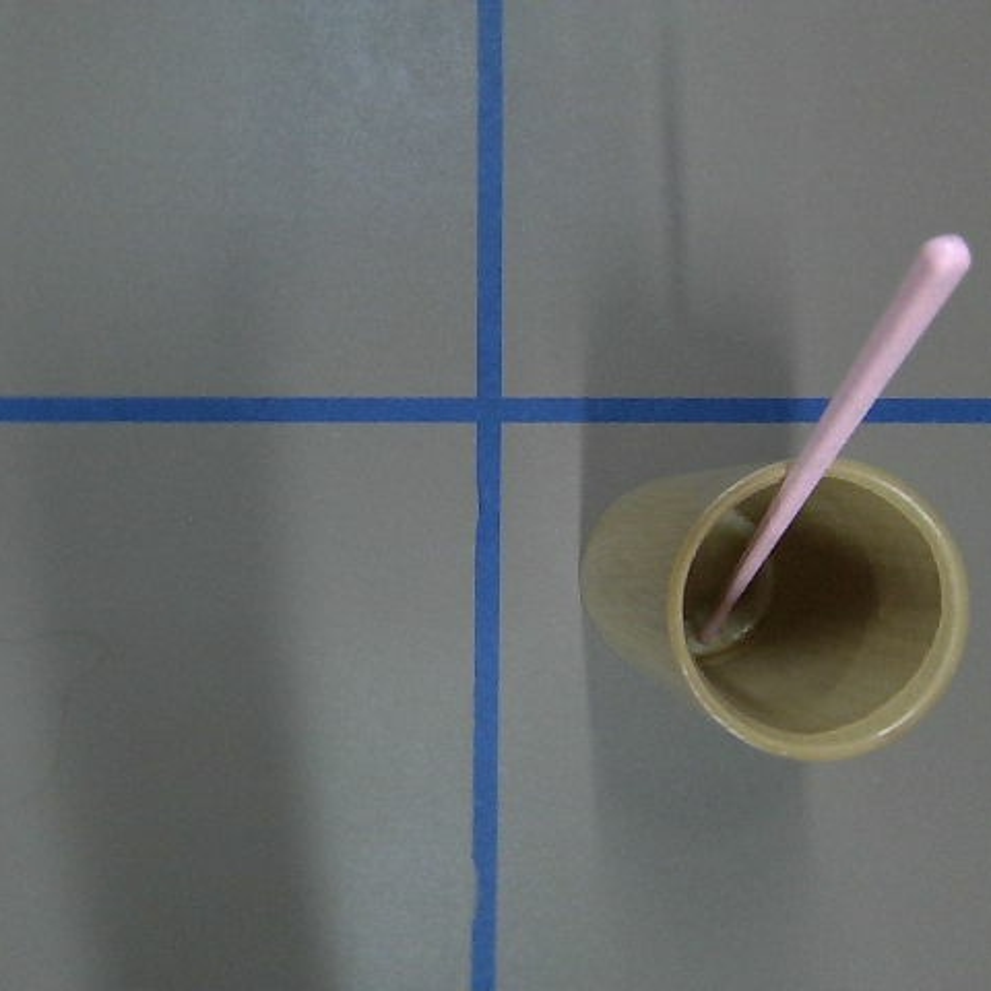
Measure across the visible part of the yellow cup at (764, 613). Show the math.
Real size ≈ 7.8 cm
Endpoints: (700, 704), (869, 469)
Size in pixels = √((869 − 700)² + (704 − 469)²) = 289 px
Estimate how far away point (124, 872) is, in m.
0.380
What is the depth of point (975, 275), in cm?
38.7
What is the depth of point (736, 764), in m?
0.385
